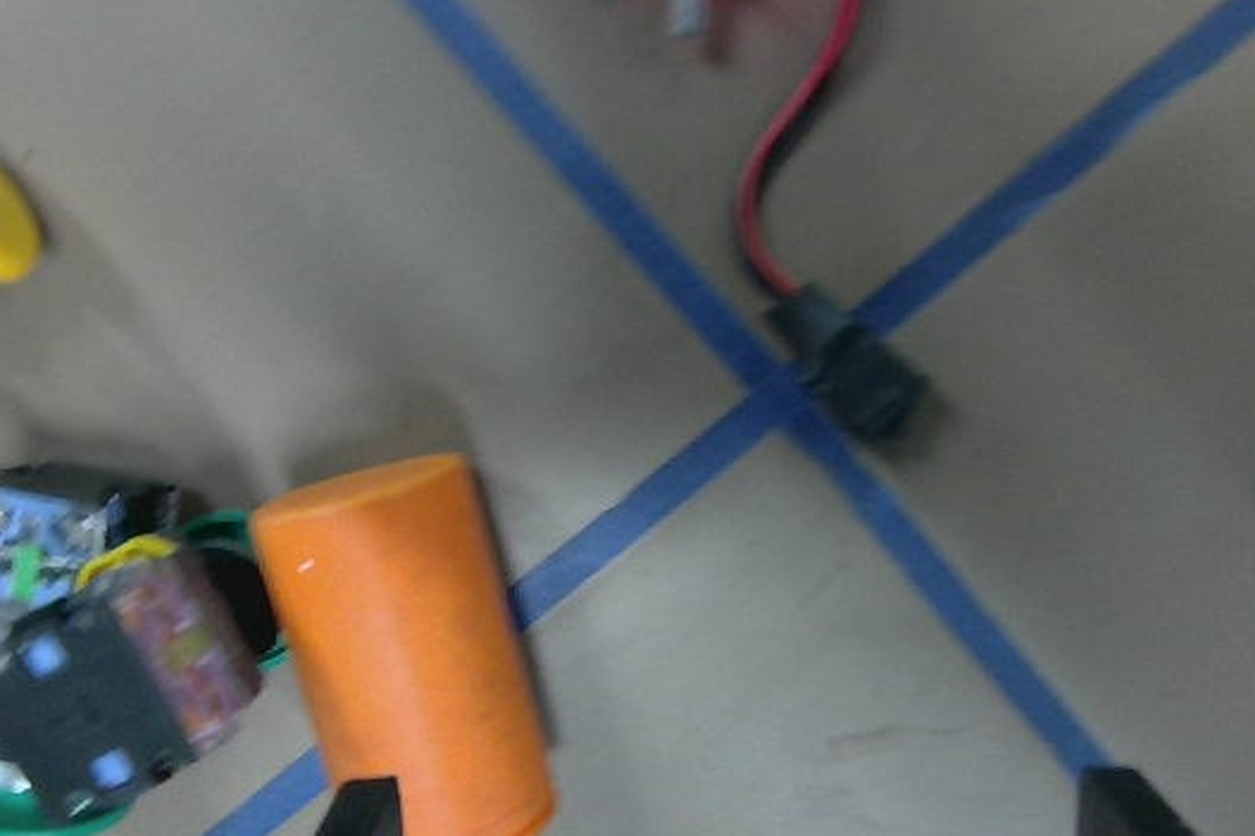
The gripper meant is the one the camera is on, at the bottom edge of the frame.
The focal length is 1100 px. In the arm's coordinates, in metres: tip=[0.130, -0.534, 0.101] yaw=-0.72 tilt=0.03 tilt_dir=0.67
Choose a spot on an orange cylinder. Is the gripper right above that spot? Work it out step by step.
Orange cylinder: at (382, 570)
Going straight down, the gripper lands at: (698, 612)
Error right in the image ≈ -0.065 m
Error up in the image ≈ 0.021 m
Image right, in the arm's axes = (cos(yaw), sin(yaw)) = (cos(-0.72), sin(-0.72)) = (0.752, -0.659)
Image up, in the arm's axes = (-sin(yaw), cos(yaw)) = (0.659, 0.752)
Move = error right × image right + error up × image up = -0.065 × (0.752, -0.659) + 0.021 × (0.659, 0.752) = (-0.035, 0.059) m
Goal = tip + move = (0.130, -0.534) + (-0.035, 0.059) = (0.095, -0.475) m
Distance to move = √((-0.035)² + 0.059²) = 0.069 m
Lined up (within 0.02 m)? 0.069 ≥ 0.02, so no
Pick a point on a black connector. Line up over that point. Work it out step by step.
Black connector: at (868, 387)
Going straight down, the gripper lands at: (698, 612)
Error right in the image ≈ 0.037 m
Error up in the image ≈ 0.053 m
Image right, in the arm's axes = (cos(yaw), sin(yaw)) = (cos(-0.72), sin(-0.72)) = (0.752, -0.659)
Image up, in the arm's axes = (-sin(yaw), cos(yaw)) = (0.659, 0.752)
Move = error right × image right + error up × image up = 0.037 × (0.752, -0.659) + 0.053 × (0.659, 0.752) = (0.063, 0.015) m
Goal = tip + move = (0.130, -0.534) + (0.063, 0.015) = (0.193, -0.519) m
Distance to move = √(0.063² + 0.015²) = 0.065 m
Already lined up (within 0.02 m)? 0.065 ≥ 0.02, so no
